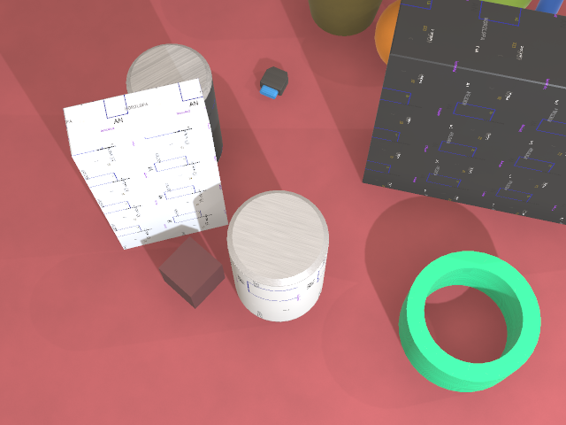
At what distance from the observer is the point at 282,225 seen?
585mm

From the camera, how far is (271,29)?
777 millimetres

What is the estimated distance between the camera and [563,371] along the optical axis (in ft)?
2.15

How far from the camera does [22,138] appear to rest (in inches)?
28.92

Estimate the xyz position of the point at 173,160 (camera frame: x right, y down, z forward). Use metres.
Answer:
(-0.076, -0.036, 0.566)

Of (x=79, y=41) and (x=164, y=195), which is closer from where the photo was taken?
(x=164, y=195)

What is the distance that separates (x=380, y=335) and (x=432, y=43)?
0.829 ft

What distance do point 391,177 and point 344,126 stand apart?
0.249ft

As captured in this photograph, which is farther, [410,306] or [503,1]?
[503,1]

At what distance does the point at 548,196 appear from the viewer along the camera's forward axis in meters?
0.66

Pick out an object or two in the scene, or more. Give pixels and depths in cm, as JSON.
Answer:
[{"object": "cube", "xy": [192, 272], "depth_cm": 64.9}, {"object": "can", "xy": [278, 254], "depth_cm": 57.6}]

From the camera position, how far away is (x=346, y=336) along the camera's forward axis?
2.184ft

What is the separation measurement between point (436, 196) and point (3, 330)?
1.262 ft

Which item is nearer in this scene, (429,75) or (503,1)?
(429,75)

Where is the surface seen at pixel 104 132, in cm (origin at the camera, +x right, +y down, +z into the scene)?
(-11.7, -5.2, 52.8)

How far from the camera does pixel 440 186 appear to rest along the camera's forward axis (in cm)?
68.7

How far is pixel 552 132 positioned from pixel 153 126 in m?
0.28

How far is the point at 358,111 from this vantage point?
744 mm
